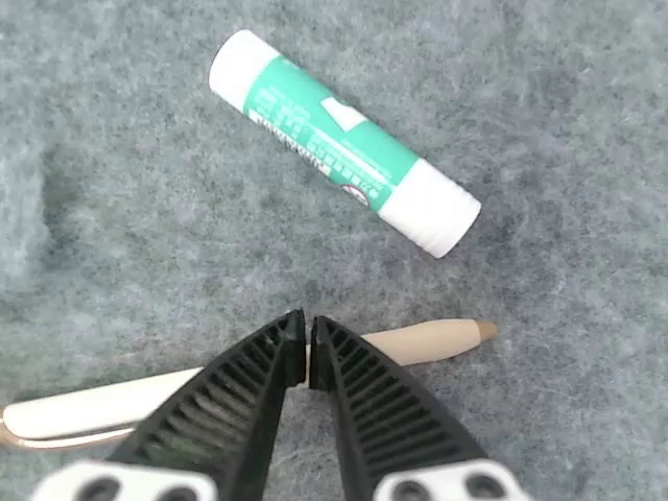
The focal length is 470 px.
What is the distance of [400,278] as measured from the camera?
0.141 m

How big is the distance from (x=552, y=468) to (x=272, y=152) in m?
0.124

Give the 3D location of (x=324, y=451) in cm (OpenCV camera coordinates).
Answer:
(-0.6, 5.6, 13.3)

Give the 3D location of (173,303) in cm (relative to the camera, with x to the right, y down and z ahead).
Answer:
(-4.9, 1.5, 13.5)

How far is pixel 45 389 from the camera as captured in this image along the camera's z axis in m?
0.129

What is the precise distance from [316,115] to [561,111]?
81 mm

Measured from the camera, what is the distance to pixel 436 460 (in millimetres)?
80

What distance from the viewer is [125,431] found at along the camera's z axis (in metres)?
0.125

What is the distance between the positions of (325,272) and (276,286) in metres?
0.015

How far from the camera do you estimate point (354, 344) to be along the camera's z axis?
4.53 inches

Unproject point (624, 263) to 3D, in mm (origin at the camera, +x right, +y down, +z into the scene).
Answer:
(87, 4, 147)

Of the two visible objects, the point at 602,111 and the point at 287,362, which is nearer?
the point at 287,362

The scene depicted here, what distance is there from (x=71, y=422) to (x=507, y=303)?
12.5cm

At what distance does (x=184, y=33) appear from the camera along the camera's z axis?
0.144 m

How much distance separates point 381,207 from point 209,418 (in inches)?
2.78

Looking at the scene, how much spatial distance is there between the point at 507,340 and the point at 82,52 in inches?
6.01

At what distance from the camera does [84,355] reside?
0.131m

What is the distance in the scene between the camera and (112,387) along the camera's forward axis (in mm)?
126

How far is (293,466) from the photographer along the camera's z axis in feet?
0.433

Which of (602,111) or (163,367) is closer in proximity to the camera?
(163,367)
